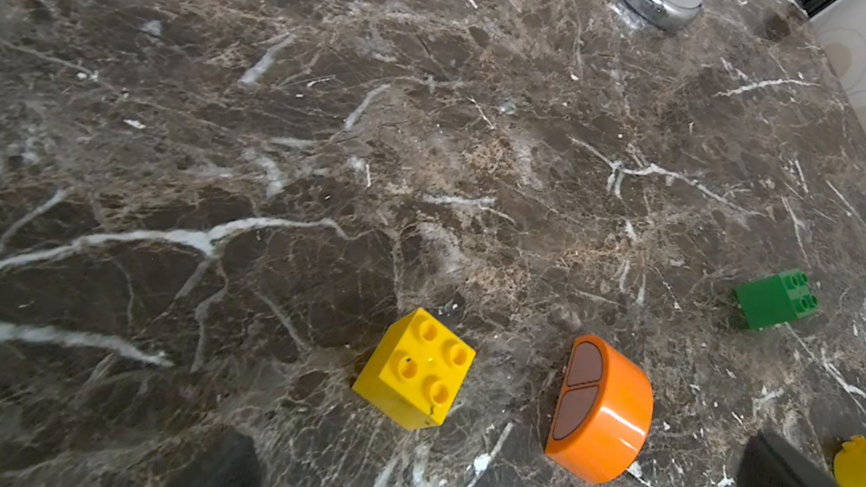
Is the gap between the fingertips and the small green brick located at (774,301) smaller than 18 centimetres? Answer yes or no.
No.

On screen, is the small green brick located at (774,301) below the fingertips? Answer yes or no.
No.

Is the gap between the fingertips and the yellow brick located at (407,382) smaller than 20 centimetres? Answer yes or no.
Yes.

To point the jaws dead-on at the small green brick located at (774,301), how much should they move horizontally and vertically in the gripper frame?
Right by 20.7 centimetres / down by 14.5 centimetres.

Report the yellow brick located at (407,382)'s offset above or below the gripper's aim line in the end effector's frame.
Down by 5.9 centimetres.

